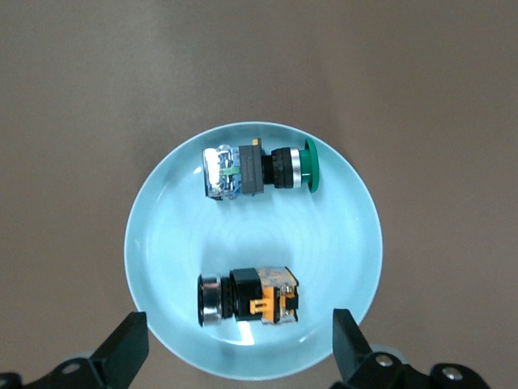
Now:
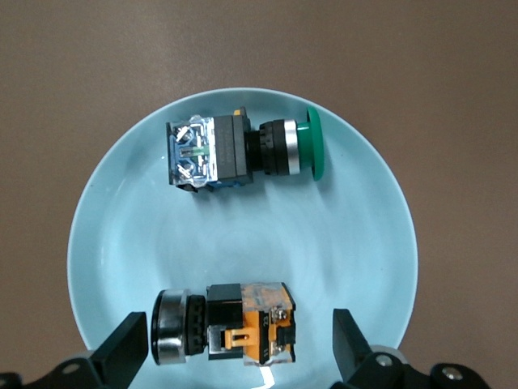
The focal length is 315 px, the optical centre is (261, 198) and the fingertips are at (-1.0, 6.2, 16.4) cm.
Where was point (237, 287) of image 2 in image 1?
[253, 270]
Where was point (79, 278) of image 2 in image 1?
[132, 264]
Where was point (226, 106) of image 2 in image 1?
[244, 133]
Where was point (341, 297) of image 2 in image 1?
[327, 276]
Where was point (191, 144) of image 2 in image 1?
[221, 166]
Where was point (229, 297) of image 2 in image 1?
[249, 278]
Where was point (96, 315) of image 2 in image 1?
[143, 292]
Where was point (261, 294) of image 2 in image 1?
[272, 275]
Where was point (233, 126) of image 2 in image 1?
[253, 153]
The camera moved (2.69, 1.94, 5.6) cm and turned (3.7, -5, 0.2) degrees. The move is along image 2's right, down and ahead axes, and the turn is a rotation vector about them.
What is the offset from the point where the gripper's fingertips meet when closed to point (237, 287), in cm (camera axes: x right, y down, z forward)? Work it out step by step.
Match in image 1: (253, 270)
Lens distortion: small
Without the rotation = (253, 270) rotated by (-3.7, 5, -0.2) degrees = (281, 292)
Shift in x = 281 − 237 = 44 px
Pixels from centre = 281 − 261 = 20 px
Depth = (focal length × move right − pixels from centre × move ahead) / shift = (315 × 2.69 − 20 × 5.6) / 44 = (847.35 − 112) / 44 = 735.35 / 44 = 16.7 cm
Right of the camera = (x − centre x) × depth / focal length = (237 − 261) × 16.7 / 315 = -1.3 cm
Down from the camera = (y − centre y) × depth / focal length = (287 − 198) × 16.7 / 315 = 4.7 cm
Offset = (right, down, depth) − fingertips = (-1.3, 4.7, 16.7) − (-1.0, 6.2, 16.4) = (-0.3, -1.5, 0.3) cm
Between the fingers? maybe
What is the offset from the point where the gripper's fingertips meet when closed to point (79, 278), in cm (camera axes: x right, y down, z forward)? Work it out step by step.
Match in image 1: (132, 264)
Lens distortion: small
Without the rotation = (132, 264) rotated by (-3.7, 5, -0.2) degrees = (162, 284)
Shift in x = 162 − 79 = 83 px
Pixels from centre = 162 − 261 = -99 px
Depth = (focal length × move right − pixels from centre × move ahead) / shift = (315 × 2.69 − (-99) × 5.6) / 83 = (847.35 − (-554.4)) / 83 = 1401.75 / 83 = 16.9 cm
Right of the camera ≈ -9.9 cm
Down from the camera ≈ 4.4 cm
Offset = (right, down, depth) − fingertips = (-9.9, 4.4, 16.9) − (-1.0, 6.2, 16.4) = (-8.9, -1.8, 0.5) cm
Between the fingers? no
